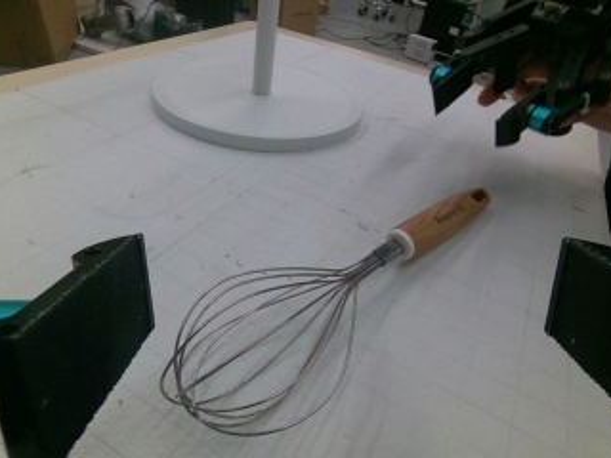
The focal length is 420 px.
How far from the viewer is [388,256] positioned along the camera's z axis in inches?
9.63

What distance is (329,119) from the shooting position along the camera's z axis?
1.286 ft

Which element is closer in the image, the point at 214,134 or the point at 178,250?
the point at 178,250

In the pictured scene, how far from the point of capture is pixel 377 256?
24.5 cm

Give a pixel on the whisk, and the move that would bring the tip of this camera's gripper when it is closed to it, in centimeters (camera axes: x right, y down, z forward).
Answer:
[443, 218], offset (8.0, -1.4, 15.6)

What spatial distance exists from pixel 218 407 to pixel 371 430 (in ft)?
0.212

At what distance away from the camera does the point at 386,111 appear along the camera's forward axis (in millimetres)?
459

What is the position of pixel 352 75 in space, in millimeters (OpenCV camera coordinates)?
(61, -201, 540)

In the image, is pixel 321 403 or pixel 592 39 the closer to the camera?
pixel 321 403

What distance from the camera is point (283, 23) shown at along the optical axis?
2637 millimetres

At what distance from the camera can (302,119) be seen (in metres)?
0.384

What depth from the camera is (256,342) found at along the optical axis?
20.0cm

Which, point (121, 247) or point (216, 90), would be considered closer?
point (121, 247)

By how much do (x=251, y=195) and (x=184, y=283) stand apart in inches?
3.73

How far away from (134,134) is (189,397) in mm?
243

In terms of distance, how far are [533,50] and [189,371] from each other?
319mm

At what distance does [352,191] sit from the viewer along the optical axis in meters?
0.318

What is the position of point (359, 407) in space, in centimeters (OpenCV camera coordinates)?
(2.4, 7.8, 18.1)
